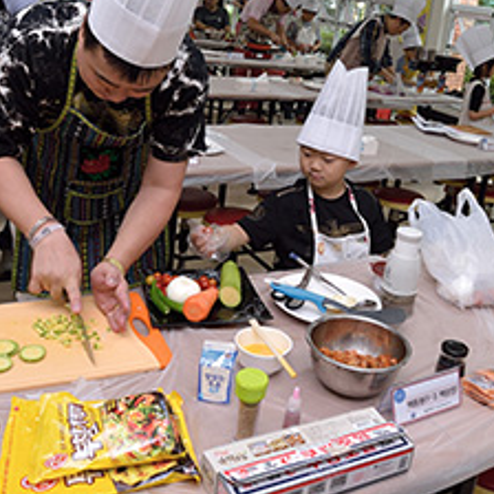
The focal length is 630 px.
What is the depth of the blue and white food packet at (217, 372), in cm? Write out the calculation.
Edges: (218, 340), (214, 404)
Real span: about 12.2 cm
Span in the image = sqrt((218 - 214)^2 + (404 - 340)^2) = 64 px
Depth = focal length * real span / span in the image = 630 * 12.2 / 64 = 120.1 cm
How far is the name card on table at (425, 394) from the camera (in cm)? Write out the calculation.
Edges: (379, 410), (461, 381)
Real span: about 17.6 cm
Span in the image = sqrt((461 - 379)^2 + (410 - 381)^2) = 87 px
Depth = focal length * real span / span in the image = 630 * 17.6 / 87 = 127.4 cm
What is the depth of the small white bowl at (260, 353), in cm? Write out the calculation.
Edges: (234, 344), (293, 344)
Real span: about 12.7 cm
Span in the image = 293 - 234 = 59 px
Depth = focal length * real span / span in the image = 630 * 12.7 / 59 = 135.6 cm
